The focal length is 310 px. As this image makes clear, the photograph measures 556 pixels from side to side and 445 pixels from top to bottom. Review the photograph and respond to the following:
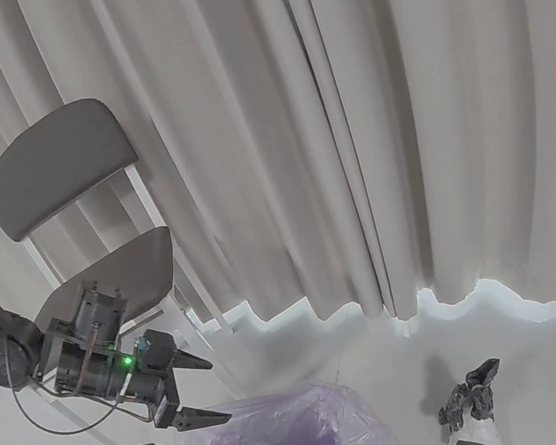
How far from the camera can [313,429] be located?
0.389 meters

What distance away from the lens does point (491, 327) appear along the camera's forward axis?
0.634 metres

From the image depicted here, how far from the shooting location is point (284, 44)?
536 mm

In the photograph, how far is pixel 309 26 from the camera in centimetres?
50.2

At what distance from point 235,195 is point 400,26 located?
1.705 feet

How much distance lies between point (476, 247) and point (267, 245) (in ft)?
1.801

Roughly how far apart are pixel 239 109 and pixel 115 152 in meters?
0.323

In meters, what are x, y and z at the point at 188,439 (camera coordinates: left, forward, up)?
(0.149, 0.404, -0.329)

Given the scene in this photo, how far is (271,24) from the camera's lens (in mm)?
525

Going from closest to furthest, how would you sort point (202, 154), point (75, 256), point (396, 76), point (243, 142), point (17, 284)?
point (396, 76), point (243, 142), point (202, 154), point (75, 256), point (17, 284)

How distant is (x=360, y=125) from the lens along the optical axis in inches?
22.07

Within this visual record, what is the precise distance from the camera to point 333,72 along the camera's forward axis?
0.532m

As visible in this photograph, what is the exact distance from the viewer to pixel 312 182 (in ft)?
2.444

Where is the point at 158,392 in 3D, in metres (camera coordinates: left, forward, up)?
(0.141, 0.310, -0.186)

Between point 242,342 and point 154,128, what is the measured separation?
0.679 meters

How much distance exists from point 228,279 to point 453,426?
0.793 m

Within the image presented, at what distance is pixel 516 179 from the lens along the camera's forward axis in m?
0.559

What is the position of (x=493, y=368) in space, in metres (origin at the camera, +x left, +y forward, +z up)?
(-0.340, 0.384, -0.214)

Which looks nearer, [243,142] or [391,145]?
[391,145]

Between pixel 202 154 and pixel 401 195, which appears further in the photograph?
pixel 202 154

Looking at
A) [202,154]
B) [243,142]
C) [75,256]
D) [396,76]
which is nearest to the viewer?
[396,76]

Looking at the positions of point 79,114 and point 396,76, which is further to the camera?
point 79,114

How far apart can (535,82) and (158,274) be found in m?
0.730
